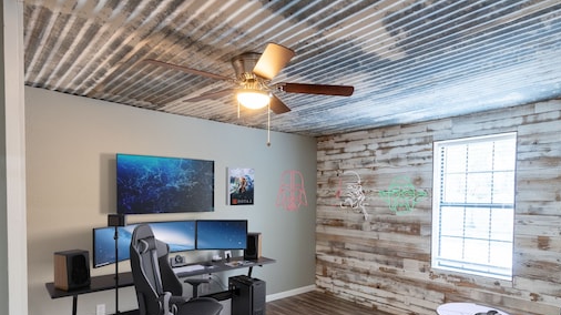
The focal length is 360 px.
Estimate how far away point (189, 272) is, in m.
3.691
